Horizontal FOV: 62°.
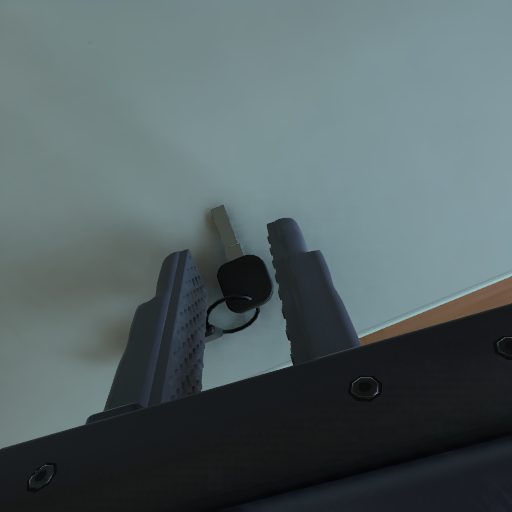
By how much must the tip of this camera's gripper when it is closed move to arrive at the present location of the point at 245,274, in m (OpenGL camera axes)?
(0.003, -0.006, -0.009)

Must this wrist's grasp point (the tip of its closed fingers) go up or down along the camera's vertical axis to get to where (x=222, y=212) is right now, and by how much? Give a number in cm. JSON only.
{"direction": "up", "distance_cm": 1.9}

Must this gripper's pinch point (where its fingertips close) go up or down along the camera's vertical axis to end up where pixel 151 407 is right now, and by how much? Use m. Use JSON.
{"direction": "down", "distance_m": 0.024}

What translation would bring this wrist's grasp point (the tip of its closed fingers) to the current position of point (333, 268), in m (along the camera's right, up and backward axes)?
(0.039, -0.004, -0.015)

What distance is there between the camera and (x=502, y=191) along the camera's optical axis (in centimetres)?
16.9

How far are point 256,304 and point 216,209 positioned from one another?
0.142 feet

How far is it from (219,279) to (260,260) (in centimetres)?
1.8

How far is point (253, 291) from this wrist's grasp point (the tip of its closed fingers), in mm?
16

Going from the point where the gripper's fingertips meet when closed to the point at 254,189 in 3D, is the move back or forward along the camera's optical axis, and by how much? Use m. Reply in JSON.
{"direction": "forward", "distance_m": 0.020}

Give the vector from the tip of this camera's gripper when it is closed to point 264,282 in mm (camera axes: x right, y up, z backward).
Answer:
(11, -9, -7)

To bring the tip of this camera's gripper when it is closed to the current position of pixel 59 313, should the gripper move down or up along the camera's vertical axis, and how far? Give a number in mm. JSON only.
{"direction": "down", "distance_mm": 23}

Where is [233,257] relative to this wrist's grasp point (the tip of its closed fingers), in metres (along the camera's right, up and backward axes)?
(-0.002, 0.000, -0.013)

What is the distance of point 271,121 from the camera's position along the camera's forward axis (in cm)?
17.8

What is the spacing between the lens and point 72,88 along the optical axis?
186mm

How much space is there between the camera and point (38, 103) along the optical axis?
0.611 ft

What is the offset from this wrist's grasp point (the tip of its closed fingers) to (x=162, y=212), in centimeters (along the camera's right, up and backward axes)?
(-3.2, 1.9, -2.2)

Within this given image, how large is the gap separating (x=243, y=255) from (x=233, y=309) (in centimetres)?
2.2

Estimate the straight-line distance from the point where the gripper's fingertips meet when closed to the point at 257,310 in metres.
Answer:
0.02

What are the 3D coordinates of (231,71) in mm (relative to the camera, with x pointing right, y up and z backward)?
(-10, 79, -181)

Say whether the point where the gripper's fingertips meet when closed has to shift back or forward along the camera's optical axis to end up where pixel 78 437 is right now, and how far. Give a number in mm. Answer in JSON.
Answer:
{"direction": "back", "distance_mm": 87}
